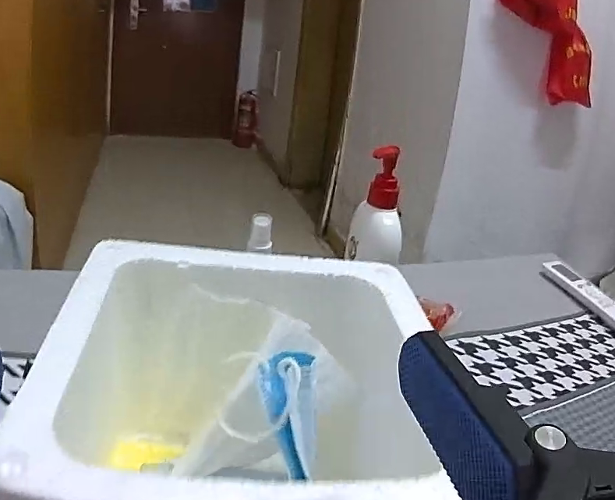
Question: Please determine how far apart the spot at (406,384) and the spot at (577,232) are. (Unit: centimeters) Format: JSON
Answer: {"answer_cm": 214.0}

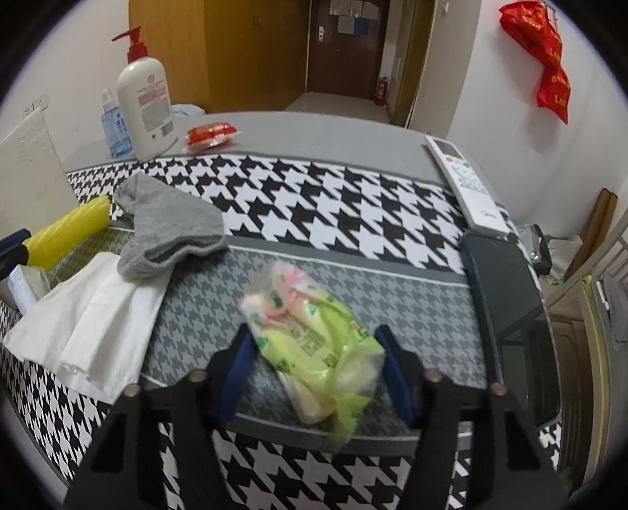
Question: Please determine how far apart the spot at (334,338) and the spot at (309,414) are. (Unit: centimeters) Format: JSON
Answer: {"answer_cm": 3.7}

